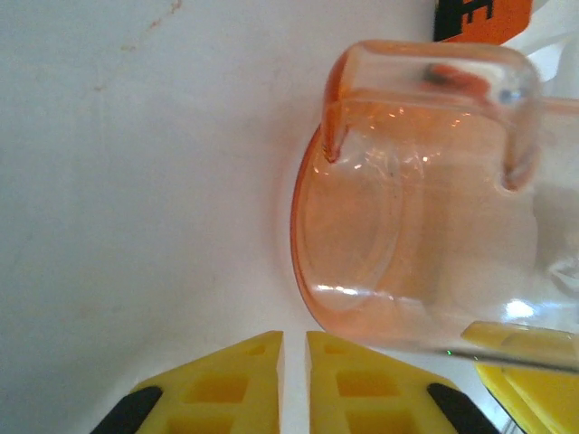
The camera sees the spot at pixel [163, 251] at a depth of 0.09 m.
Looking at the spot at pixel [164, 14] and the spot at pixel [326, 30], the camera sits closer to the spot at pixel [164, 14].
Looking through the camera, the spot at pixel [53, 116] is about 0.07 m away.
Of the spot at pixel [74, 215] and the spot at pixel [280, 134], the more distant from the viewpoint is the spot at pixel [280, 134].
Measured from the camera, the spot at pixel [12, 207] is 0.07 m away.
